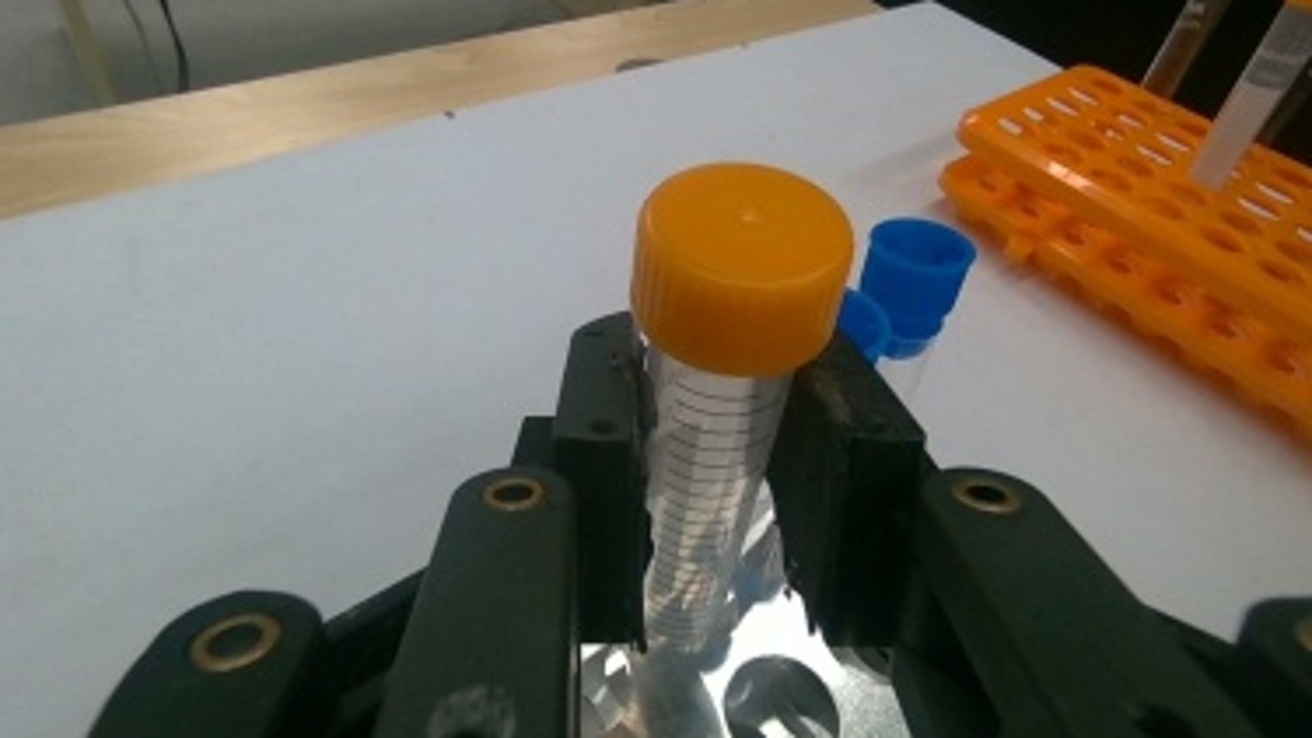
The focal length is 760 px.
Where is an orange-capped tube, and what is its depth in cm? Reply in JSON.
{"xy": [743, 229], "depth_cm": 8.1}
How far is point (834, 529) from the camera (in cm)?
7.9
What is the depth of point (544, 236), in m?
0.311
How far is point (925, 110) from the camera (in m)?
0.437
